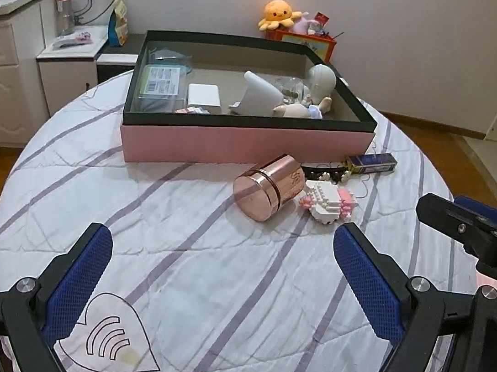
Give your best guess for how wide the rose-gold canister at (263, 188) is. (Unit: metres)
Close to 0.041 m.

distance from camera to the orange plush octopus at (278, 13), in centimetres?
The depth is 121.0 cm.

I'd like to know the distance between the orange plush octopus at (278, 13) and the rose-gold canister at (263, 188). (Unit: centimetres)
Approximately 121.2 cm.

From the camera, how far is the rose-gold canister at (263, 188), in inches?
Around 8.9 in.

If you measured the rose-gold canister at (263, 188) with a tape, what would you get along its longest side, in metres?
Probably 0.066 m.

